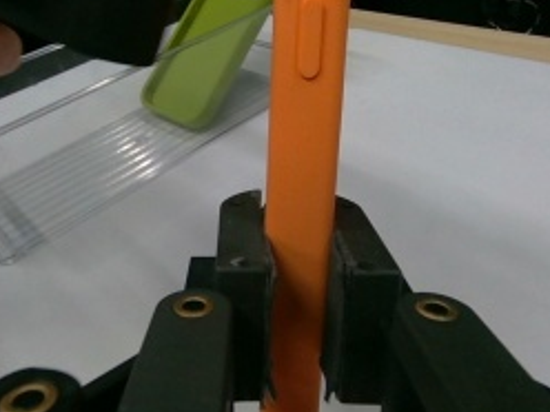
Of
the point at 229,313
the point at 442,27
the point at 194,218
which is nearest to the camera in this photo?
the point at 229,313

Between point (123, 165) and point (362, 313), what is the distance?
10.82 inches

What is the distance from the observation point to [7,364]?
0.210m

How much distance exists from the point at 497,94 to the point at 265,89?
16.7cm

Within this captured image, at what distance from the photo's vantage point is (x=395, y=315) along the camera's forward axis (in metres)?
0.071

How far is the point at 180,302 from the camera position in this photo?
6.9cm

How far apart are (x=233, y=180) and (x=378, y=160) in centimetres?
8.8

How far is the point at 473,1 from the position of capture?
1.261 meters

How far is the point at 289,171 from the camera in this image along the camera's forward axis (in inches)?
3.22

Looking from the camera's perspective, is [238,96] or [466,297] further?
[238,96]

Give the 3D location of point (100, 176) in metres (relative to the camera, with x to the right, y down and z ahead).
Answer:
(-0.116, -0.020, 0.314)

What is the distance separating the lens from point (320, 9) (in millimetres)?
74

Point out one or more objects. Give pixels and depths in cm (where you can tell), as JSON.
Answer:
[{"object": "clear tray", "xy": [47, 184]}, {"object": "green case", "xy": [207, 52], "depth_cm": 33.5}]

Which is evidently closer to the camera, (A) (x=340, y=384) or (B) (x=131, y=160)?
(A) (x=340, y=384)

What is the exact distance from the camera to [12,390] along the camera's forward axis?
5.4cm

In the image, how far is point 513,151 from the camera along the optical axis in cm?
28.5

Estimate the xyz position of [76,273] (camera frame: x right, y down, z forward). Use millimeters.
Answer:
(-106, 36, 250)

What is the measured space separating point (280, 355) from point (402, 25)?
0.496 meters
